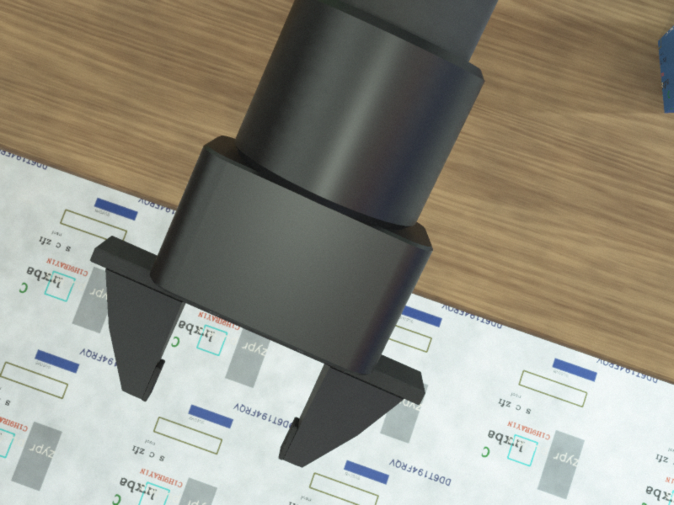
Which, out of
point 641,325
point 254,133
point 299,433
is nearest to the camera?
point 254,133

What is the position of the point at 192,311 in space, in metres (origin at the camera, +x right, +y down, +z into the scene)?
(-0.249, 0.102, 1.516)

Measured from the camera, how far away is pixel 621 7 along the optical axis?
2.482 ft

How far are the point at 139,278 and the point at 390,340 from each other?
1.209 metres

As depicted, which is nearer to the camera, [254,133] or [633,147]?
[254,133]

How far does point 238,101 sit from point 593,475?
3.397ft

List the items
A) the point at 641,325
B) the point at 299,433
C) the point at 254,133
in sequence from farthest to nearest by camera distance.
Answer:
the point at 641,325 → the point at 299,433 → the point at 254,133

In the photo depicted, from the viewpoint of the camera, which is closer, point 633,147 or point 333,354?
point 333,354

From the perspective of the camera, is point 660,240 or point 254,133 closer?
point 254,133

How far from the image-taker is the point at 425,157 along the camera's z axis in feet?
0.971

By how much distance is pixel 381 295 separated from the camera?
0.305 metres

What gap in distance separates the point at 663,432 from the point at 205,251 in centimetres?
136.9

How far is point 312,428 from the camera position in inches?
13.32

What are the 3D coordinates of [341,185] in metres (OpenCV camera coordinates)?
(0.002, -0.022, 0.287)

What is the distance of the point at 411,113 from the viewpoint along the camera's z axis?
285 millimetres

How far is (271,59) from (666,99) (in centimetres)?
53.1

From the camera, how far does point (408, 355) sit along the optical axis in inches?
59.38

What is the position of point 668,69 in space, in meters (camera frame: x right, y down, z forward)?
(0.276, -0.153, 0.732)

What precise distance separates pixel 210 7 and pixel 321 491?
95.4 cm

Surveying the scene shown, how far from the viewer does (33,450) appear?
4.878 ft

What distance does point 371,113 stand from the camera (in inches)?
11.09

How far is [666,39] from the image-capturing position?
2.403ft

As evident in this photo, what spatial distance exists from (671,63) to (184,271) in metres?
0.557
